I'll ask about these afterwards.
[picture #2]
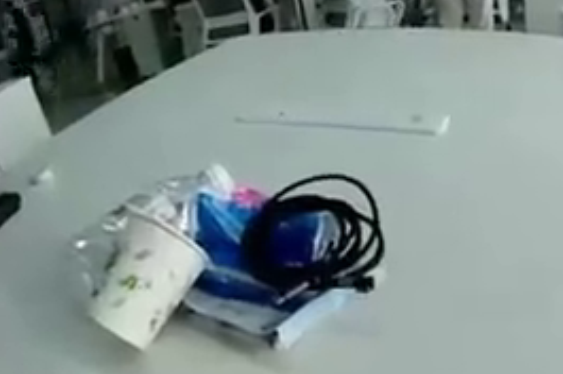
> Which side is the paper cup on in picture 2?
left
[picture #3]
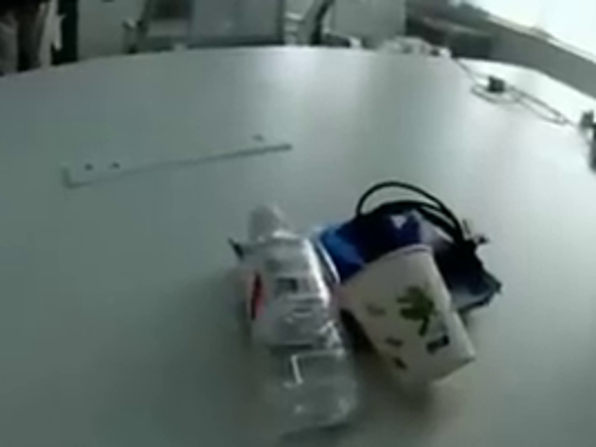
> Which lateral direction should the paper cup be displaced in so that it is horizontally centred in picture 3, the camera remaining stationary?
left
